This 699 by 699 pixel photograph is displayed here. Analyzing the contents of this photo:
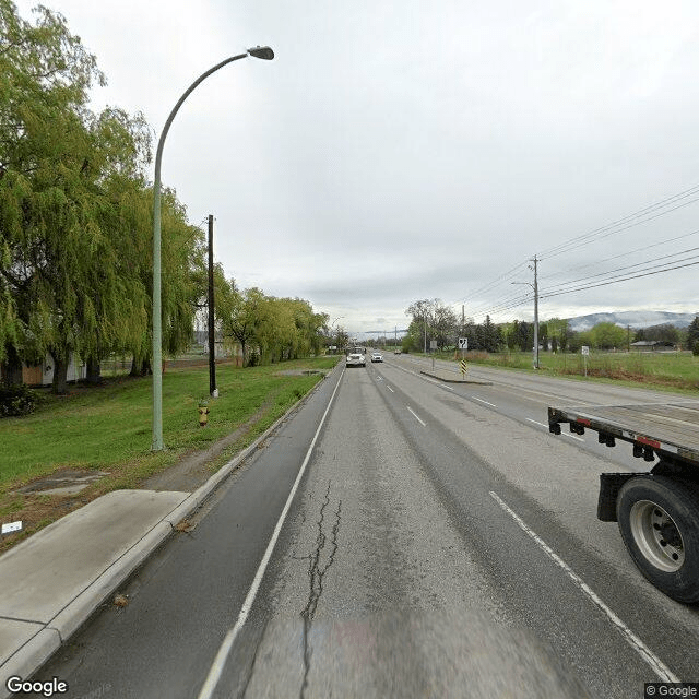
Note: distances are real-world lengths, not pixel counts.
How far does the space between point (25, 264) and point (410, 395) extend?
16891 millimetres

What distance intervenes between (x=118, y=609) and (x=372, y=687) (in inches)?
96.5

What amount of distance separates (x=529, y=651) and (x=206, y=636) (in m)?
2.55

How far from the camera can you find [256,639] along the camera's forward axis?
3.09 metres

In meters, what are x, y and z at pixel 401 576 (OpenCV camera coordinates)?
(0.54, 2.34, 3.93)

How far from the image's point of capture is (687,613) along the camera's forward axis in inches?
129

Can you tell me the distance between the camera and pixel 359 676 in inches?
107

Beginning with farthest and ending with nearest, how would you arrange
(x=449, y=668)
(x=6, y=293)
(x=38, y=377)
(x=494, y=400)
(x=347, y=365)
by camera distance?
1. (x=347, y=365)
2. (x=38, y=377)
3. (x=494, y=400)
4. (x=6, y=293)
5. (x=449, y=668)

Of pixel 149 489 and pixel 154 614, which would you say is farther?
pixel 149 489

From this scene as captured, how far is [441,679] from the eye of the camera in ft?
8.75

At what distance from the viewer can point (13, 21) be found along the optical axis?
14.0 meters

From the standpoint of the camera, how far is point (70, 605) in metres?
3.33

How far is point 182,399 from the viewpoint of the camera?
1841 cm

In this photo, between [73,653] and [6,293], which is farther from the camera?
[6,293]

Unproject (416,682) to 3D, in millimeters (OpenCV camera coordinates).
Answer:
(468, 2317, 2656)

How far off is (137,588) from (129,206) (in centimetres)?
1660

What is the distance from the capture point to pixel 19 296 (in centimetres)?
1432

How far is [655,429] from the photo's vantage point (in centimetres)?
413

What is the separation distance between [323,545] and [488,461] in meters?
4.44

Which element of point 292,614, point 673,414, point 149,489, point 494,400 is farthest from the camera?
point 494,400

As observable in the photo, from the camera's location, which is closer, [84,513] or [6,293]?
[84,513]

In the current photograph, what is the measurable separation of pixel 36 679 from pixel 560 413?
19.8 ft

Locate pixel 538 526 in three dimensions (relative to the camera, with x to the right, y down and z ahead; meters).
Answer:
(2.42, 2.27, 4.87)
